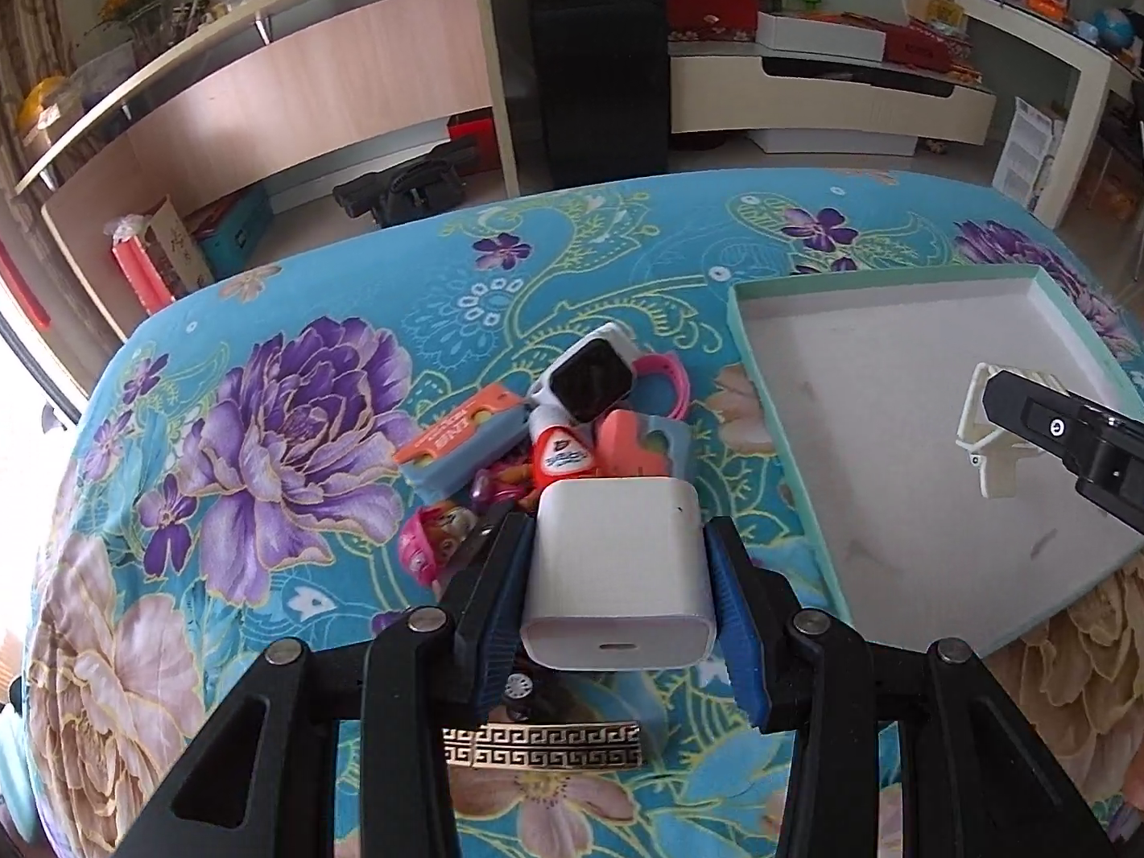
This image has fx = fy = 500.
- In this picture, how far from the camera is the gold-patterned black bar? A rough figure will do.
- about 15 centimetres
- In this picture, how far from the camera is the tray? A rough figure will do.
- about 27 centimetres
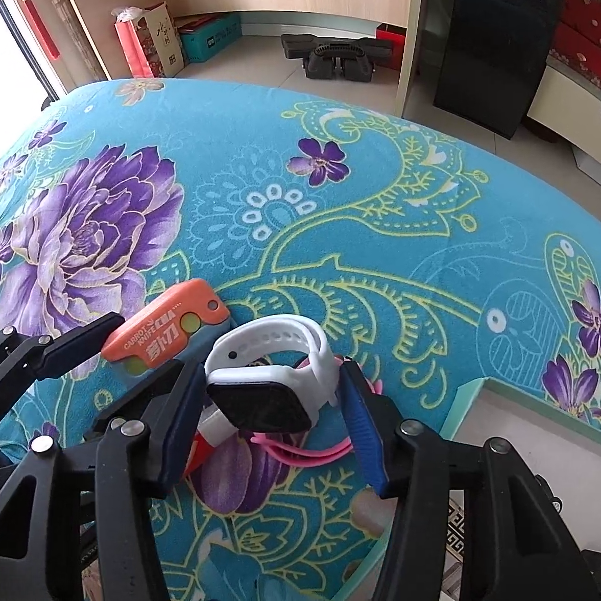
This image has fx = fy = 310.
- In this picture, how far from the camera is the white-strapped smartwatch? A rough figure will do.
- about 10 centimetres
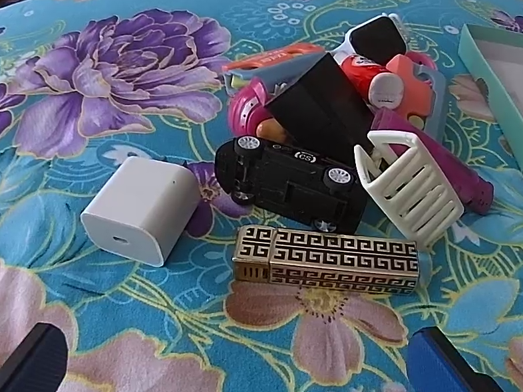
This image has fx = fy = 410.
- In this picture, how far from the camera is the glossy black toy car? A rough figure will do.
- about 18 centimetres
